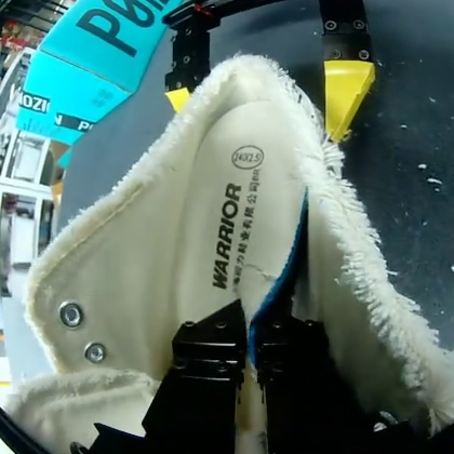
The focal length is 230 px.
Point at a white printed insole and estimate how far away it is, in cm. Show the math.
Position in the image: (240, 219)
Edges: (186, 202), (297, 227)
Span in the image = √((297 − 186)² + (227 − 202)²) = 114 px
Real span ≈ 5.1 cm
Distance = focal length × real span ÷ span in the image = 230 × 5.1 ÷ 114 = 10.3 cm
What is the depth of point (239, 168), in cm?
10.2
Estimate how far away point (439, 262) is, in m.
0.08
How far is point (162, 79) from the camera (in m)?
0.20
